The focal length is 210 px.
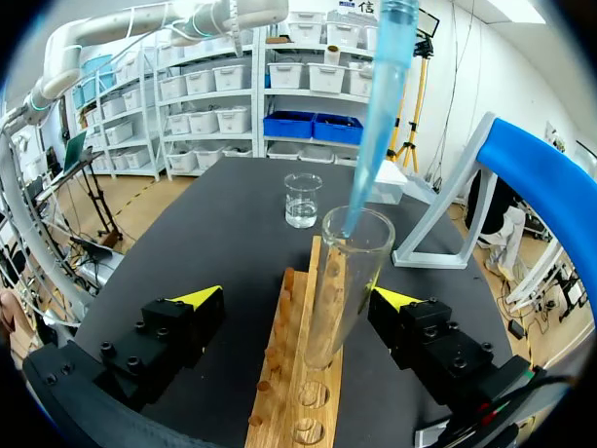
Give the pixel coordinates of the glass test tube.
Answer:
(340, 281)

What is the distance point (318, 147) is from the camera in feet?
6.42

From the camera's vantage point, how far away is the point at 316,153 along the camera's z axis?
1.94 m

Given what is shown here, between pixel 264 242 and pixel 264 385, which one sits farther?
pixel 264 242

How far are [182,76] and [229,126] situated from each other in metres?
0.79

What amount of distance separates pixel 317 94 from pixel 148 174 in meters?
2.25

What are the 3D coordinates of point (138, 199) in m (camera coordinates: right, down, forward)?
(-1.791, -0.263, 1.785)

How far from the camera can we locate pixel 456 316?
0.725ft

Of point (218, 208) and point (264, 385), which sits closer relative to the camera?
point (264, 385)

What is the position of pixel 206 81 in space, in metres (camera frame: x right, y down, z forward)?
(-0.851, -1.314, 1.427)

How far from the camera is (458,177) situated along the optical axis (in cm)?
20.3

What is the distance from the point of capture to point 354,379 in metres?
0.17

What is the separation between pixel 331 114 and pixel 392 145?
0.81m

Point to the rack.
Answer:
[289, 399]

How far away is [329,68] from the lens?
3.898 ft

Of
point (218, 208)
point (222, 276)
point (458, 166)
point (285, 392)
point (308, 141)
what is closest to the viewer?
point (285, 392)

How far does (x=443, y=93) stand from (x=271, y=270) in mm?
2544

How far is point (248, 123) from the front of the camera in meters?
1.76

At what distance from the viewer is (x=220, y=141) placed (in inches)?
81.63
